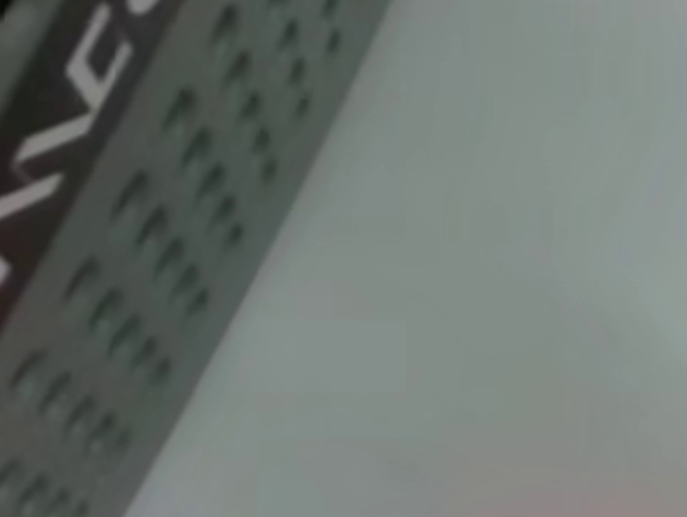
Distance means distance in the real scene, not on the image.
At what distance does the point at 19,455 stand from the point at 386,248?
9.1 centimetres

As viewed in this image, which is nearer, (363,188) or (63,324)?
(63,324)

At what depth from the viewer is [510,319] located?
22.1cm

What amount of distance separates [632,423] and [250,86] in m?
0.087

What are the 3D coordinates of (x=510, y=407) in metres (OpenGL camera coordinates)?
(0.026, -0.023, -0.217)

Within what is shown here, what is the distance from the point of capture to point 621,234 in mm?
225

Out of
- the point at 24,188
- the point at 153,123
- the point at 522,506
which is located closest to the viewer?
the point at 24,188

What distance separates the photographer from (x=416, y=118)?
232 mm

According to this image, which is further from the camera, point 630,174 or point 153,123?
point 630,174

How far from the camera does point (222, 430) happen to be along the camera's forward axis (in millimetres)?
218

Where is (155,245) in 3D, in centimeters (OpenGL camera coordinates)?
(-2.1, 0.1, -15.8)

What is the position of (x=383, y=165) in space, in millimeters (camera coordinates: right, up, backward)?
(7, 15, -230)

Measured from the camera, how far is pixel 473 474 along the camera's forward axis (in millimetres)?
214

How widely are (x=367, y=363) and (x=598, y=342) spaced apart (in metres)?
0.037

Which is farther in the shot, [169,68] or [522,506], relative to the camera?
[522,506]

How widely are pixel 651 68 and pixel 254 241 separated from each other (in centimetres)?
7.7

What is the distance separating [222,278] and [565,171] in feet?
0.216

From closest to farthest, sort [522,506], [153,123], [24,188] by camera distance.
[24,188], [153,123], [522,506]

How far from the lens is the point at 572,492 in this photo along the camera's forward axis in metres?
0.213

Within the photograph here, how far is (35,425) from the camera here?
149 mm

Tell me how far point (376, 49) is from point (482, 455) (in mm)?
70

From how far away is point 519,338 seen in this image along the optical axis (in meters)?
0.220

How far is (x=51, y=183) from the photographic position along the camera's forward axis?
0.125m
